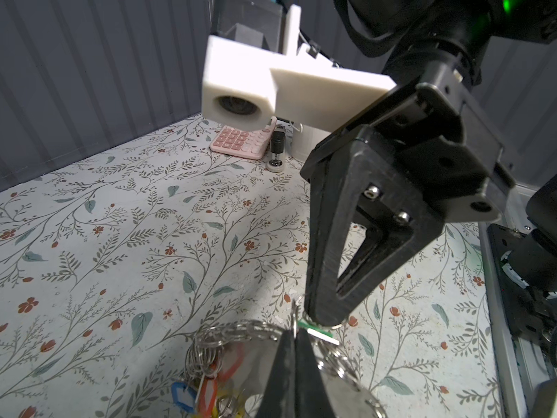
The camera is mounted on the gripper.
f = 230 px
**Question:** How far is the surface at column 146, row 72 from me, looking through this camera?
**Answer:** 0.560 m

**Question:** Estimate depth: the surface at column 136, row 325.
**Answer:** 0.259 m

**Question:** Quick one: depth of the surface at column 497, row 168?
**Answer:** 0.096 m

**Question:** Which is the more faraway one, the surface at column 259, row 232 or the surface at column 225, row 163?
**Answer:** The surface at column 225, row 163

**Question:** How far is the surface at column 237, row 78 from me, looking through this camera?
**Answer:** 0.097 m

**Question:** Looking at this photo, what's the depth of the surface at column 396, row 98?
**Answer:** 0.100 m

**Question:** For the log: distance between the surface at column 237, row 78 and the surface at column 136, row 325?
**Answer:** 0.267 m

